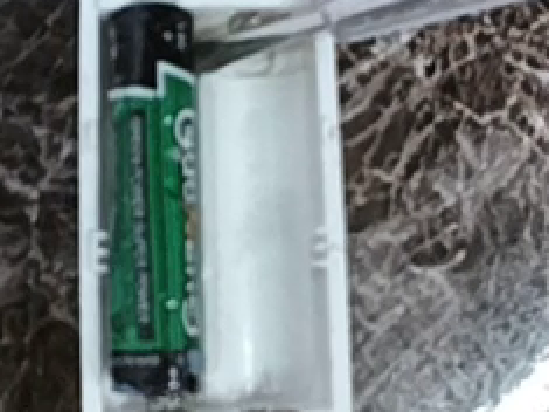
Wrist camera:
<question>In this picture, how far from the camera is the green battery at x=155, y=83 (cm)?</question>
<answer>8.4 centimetres.</answer>
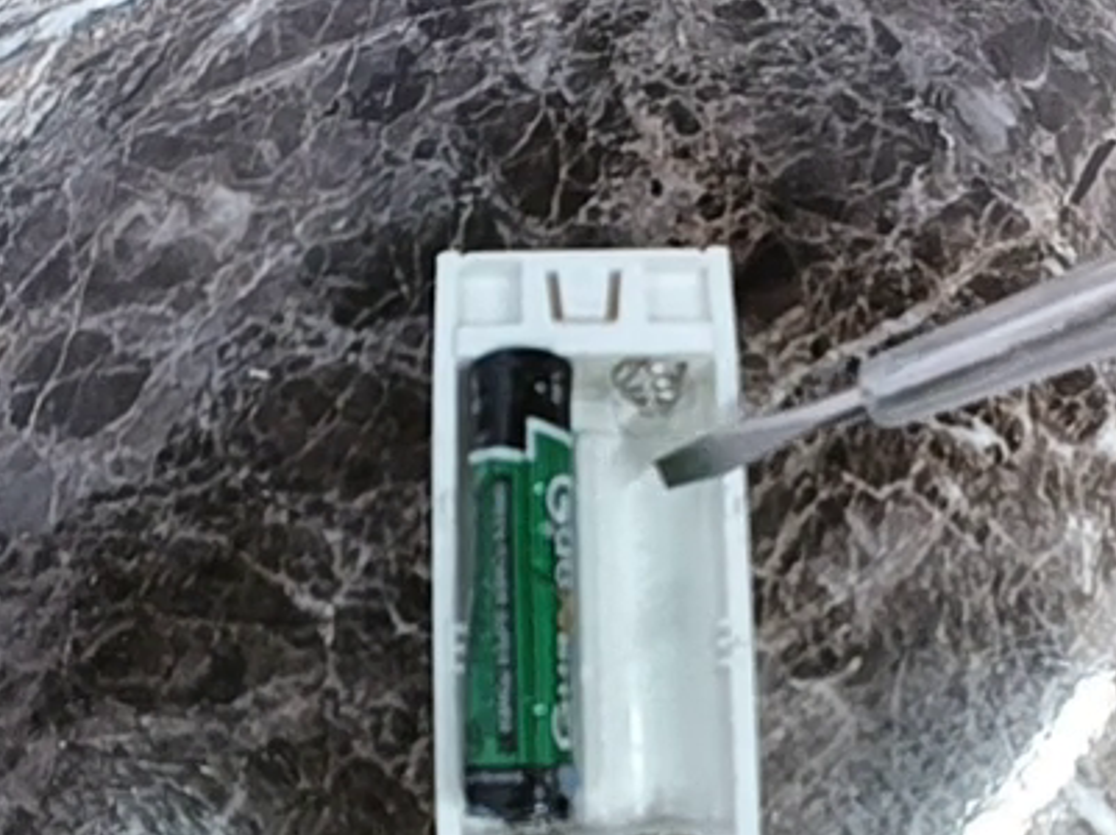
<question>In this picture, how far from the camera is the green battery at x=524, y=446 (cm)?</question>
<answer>8.4 centimetres.</answer>
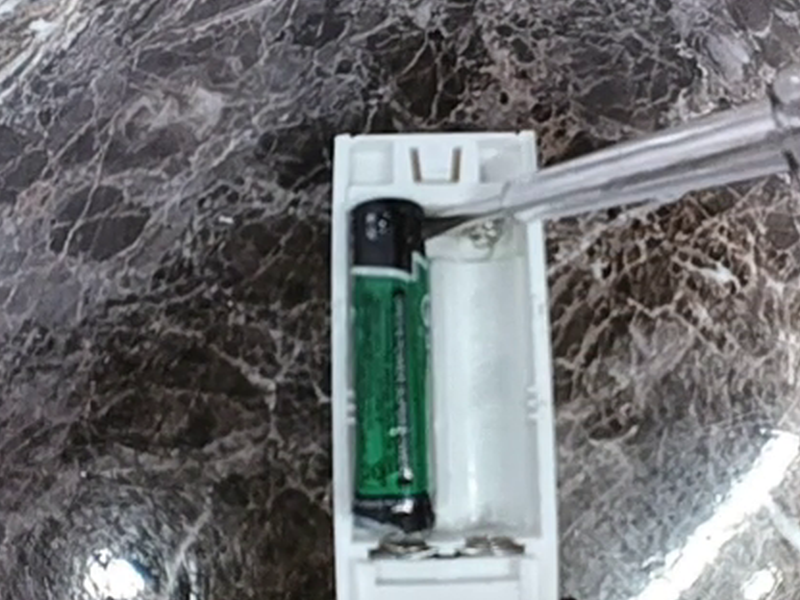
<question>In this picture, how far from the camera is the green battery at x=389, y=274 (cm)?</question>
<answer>8.4 centimetres.</answer>
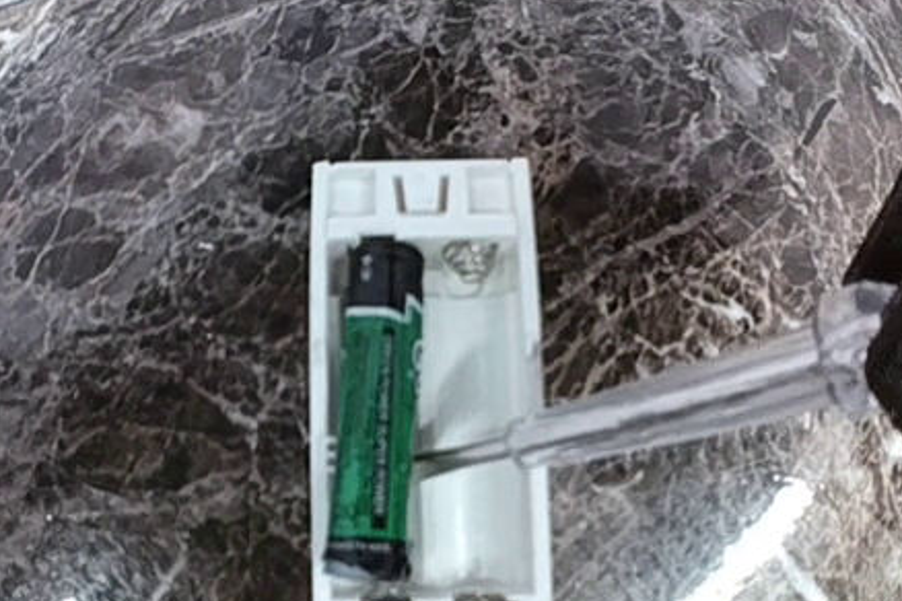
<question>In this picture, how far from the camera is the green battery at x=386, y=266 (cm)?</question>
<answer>8.6 centimetres.</answer>
